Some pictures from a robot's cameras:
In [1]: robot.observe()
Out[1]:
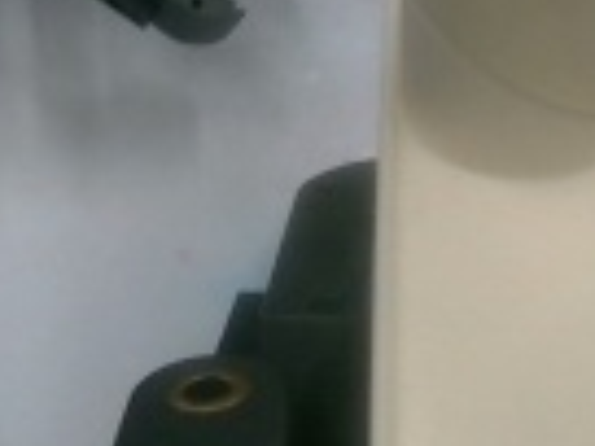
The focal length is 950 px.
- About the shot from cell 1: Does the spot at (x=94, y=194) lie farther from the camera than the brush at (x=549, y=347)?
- yep
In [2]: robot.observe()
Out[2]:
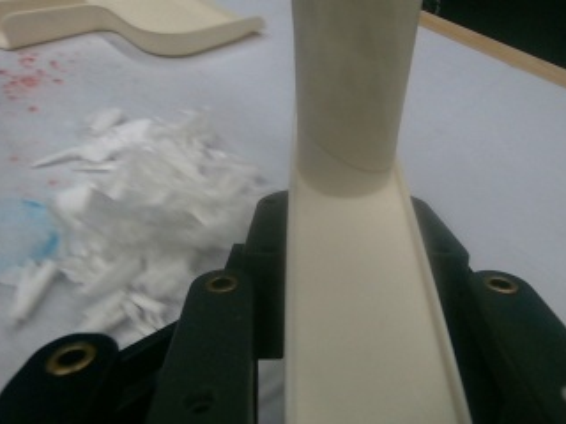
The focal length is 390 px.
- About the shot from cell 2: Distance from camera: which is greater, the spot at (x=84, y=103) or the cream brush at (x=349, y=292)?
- the spot at (x=84, y=103)
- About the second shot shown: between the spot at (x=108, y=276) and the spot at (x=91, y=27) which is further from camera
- the spot at (x=91, y=27)
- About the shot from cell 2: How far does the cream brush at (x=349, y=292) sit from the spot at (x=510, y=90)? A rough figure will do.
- 312 millimeters
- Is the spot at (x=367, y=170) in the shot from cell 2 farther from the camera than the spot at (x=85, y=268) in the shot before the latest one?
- nope
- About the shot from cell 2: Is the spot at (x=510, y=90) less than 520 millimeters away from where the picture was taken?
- yep
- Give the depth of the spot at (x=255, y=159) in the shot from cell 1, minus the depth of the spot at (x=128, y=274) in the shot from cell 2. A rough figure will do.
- 83 millimeters
